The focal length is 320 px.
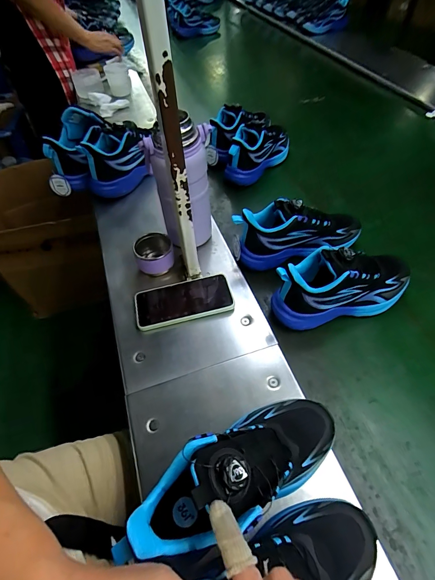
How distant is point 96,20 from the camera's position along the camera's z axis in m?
1.498

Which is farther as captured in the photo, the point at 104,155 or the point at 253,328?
the point at 104,155

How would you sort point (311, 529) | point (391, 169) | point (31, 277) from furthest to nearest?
point (31, 277) > point (391, 169) > point (311, 529)

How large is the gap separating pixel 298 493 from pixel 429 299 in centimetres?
39.5

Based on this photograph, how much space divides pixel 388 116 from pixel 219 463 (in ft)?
4.706

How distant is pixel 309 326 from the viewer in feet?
1.684

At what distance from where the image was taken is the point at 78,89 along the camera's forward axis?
105.4cm

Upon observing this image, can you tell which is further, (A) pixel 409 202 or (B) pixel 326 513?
(A) pixel 409 202

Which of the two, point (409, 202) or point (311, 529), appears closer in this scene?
point (311, 529)

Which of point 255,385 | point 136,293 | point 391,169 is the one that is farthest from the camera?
point 391,169

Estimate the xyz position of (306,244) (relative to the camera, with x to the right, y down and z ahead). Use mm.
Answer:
(165, -85, 585)

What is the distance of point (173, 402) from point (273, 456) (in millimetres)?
170

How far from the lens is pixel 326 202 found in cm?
74.0

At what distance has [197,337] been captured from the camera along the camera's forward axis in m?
0.504

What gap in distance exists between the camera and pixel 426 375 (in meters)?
0.469

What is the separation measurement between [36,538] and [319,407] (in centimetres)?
30.0

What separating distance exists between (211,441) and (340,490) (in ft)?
0.606

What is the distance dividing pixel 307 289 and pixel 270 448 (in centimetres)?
22.4

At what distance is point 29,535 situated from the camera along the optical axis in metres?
0.209

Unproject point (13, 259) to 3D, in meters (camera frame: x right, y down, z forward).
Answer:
(-0.682, -0.103, 1.059)

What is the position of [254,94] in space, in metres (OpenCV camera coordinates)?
(0.182, -0.965, 1.565)

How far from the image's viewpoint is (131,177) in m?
0.726

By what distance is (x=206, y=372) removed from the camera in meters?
0.468
